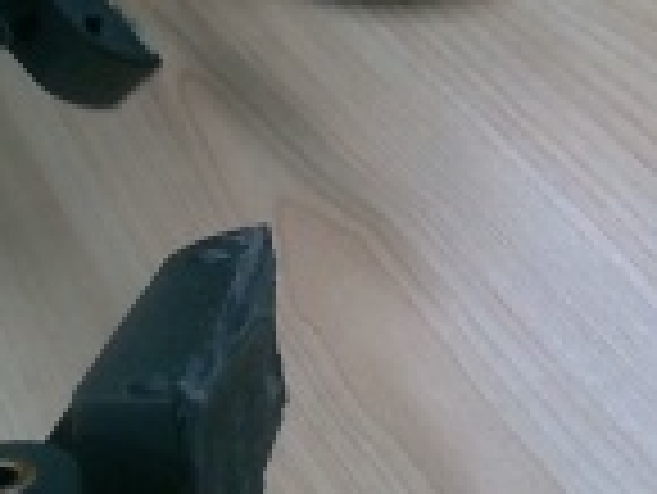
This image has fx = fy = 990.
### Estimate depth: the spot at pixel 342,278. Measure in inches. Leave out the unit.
9.2

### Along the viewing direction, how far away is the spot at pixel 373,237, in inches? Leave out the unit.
9.3

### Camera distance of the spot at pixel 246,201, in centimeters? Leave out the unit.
25.4

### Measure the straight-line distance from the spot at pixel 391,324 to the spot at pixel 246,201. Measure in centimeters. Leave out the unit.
5.5

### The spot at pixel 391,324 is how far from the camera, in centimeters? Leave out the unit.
22.3

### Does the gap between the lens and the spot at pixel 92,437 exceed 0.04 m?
Yes.

